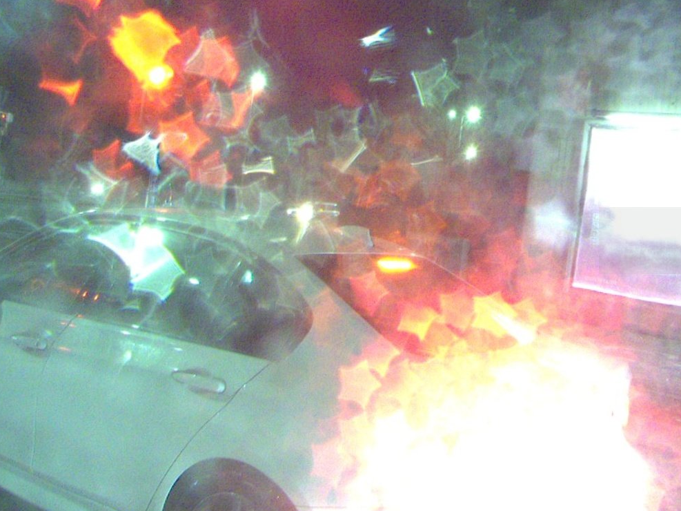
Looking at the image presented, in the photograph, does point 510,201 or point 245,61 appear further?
point 245,61

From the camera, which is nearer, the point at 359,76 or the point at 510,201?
the point at 510,201

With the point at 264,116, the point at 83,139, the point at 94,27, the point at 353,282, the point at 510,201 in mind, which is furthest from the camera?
the point at 264,116

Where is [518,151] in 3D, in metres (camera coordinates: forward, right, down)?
(17.65, 4.73, -2.64)

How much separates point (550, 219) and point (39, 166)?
4621cm

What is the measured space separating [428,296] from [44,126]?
5324 centimetres

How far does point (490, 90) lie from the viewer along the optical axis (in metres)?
36.2

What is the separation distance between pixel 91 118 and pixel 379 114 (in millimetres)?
22690

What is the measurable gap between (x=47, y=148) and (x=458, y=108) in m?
30.1

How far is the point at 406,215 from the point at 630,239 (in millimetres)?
7515

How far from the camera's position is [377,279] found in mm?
2864

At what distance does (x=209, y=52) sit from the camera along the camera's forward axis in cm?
6130

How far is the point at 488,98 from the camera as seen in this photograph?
36336 mm

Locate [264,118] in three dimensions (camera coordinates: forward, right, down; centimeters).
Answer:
(7690, -848, -1489)

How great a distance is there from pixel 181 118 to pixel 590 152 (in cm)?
715

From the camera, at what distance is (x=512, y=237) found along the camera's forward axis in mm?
13704

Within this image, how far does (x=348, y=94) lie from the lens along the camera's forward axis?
27.4 m

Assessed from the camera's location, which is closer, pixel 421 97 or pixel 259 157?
pixel 421 97

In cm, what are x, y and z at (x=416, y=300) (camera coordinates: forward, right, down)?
(294, 33, 18)

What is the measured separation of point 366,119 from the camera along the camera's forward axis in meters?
28.8

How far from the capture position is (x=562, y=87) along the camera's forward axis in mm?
10823

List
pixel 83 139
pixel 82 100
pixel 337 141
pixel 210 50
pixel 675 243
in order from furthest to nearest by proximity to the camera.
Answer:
pixel 210 50 > pixel 83 139 > pixel 82 100 > pixel 337 141 > pixel 675 243

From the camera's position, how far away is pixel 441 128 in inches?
1358
